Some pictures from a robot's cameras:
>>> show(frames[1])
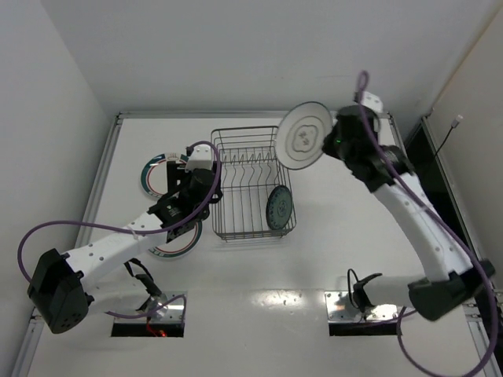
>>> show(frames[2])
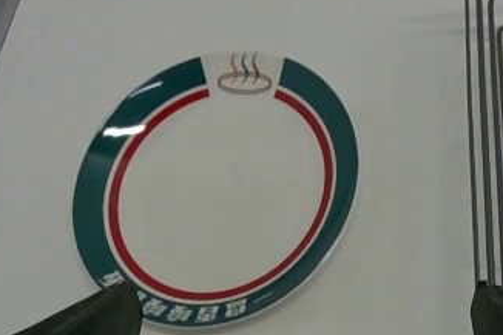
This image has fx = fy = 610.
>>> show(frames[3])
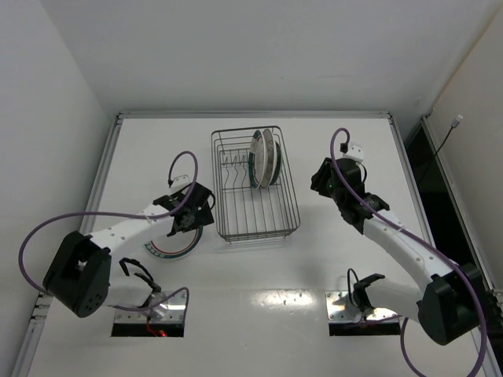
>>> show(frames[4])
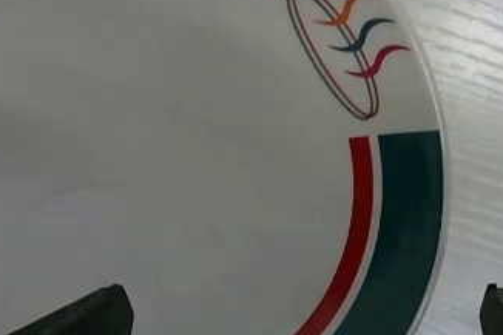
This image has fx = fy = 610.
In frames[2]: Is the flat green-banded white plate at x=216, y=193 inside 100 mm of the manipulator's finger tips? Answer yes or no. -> No.
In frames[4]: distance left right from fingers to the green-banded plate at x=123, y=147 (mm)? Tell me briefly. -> 55 mm left, approximately.
